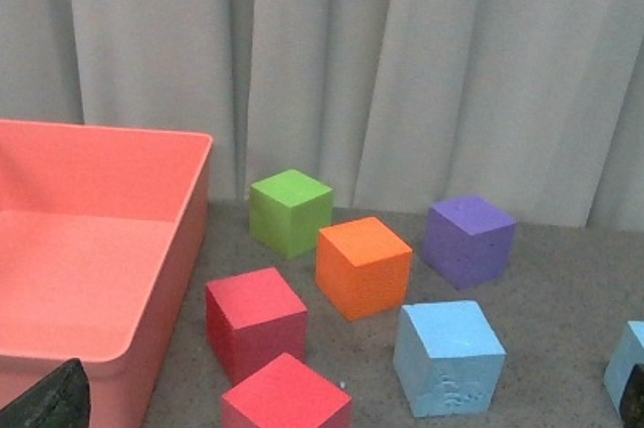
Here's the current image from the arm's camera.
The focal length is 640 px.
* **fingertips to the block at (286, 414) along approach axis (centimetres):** 21.4
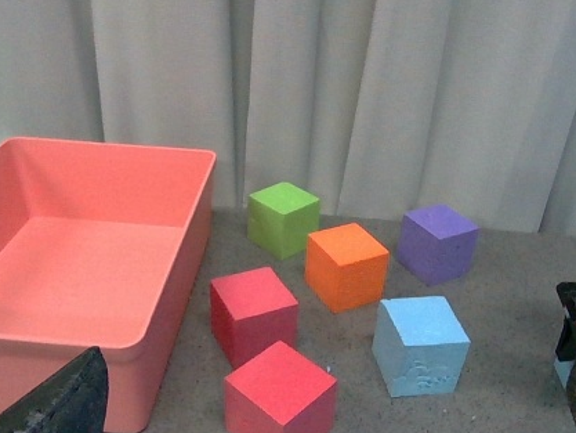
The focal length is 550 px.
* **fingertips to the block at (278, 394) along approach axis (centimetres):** 21.2
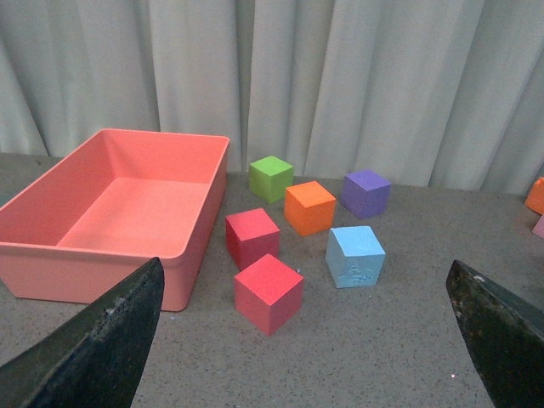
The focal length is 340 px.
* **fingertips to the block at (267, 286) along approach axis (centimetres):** 21.2
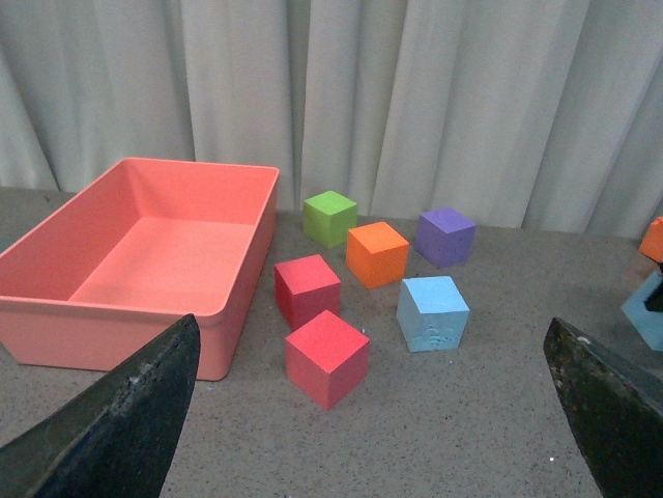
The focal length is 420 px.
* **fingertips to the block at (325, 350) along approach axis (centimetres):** 21.2
